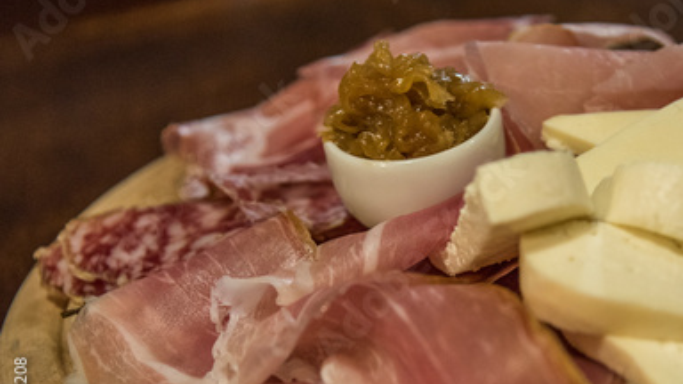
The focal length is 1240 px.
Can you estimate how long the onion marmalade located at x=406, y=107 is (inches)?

2.5 in

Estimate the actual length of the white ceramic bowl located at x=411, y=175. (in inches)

2.4 in

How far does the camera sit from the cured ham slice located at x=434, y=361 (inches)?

14.7 in

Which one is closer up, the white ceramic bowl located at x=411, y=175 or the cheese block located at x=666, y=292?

The cheese block

